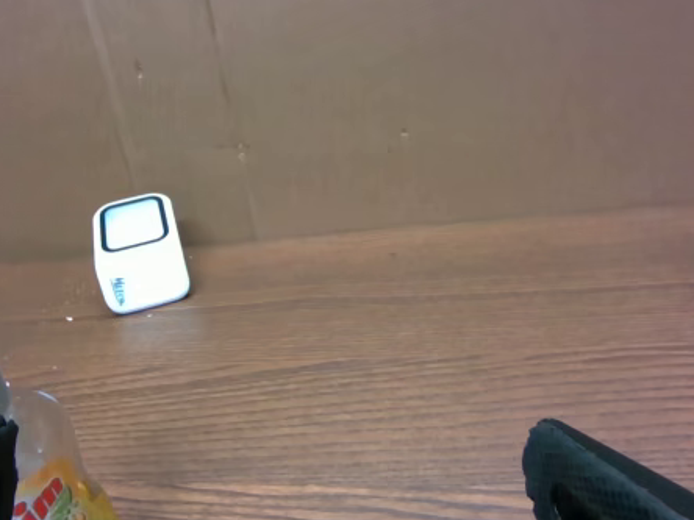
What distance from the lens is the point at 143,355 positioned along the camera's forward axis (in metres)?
0.44

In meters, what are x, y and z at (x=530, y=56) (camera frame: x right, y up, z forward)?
(0.187, 0.210, 0.547)

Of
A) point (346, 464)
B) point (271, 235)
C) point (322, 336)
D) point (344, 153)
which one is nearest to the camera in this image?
point (346, 464)

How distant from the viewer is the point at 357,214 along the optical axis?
0.64m

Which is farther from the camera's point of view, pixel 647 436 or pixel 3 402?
pixel 647 436

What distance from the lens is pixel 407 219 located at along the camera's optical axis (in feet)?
2.09

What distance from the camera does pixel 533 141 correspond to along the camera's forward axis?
587 mm

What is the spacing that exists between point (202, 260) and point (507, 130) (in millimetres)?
384

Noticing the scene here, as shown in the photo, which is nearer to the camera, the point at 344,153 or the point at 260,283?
the point at 260,283

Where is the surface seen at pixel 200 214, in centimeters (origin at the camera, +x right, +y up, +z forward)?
(-19.1, 5.9, 64.5)

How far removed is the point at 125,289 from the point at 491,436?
367mm

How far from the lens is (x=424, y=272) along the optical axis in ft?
1.74

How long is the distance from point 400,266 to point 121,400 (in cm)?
30.4

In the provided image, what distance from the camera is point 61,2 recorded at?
0.53m

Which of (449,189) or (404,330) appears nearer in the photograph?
(404,330)

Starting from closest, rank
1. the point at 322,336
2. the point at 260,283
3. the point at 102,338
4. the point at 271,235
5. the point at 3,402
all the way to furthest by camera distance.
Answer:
the point at 3,402 → the point at 322,336 → the point at 102,338 → the point at 260,283 → the point at 271,235

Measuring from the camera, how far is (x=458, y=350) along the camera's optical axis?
41.2cm

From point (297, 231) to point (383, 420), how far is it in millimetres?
345

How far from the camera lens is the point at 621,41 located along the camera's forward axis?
53.8 cm

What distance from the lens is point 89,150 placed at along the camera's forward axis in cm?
61.1

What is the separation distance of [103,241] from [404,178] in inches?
13.69

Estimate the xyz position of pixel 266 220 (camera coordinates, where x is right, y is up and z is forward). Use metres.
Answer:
(-0.105, 0.050, 0.646)

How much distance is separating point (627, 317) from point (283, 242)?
370 millimetres
